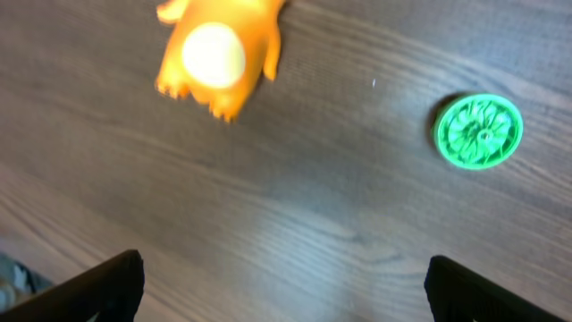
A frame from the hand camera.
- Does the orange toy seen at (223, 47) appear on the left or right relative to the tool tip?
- left
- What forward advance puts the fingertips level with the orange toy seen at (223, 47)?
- 4.8 in
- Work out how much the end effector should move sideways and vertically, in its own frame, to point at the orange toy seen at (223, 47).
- 1.5 in left, 2.2 in up
